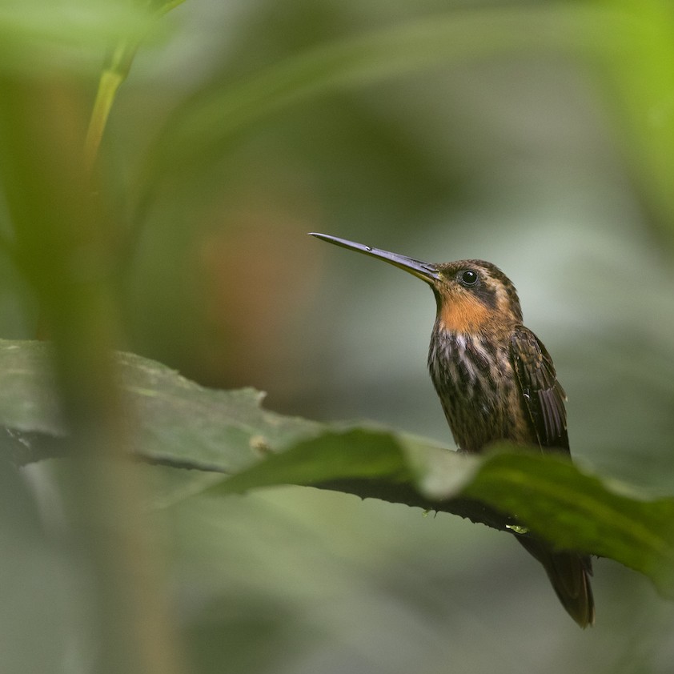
The image puts the bird perched on leaf @ <495, 386> at a depth of 33cm.
Along the camera's viewing axis, point <21, 412> is 18cm out.
Judging by eye, point <579, 319> is 31cm from the camera.
The distance from the camera to point <374, 327> comes out to 32cm.
From where the picture was taken, point <12, 592> is about 16cm away.
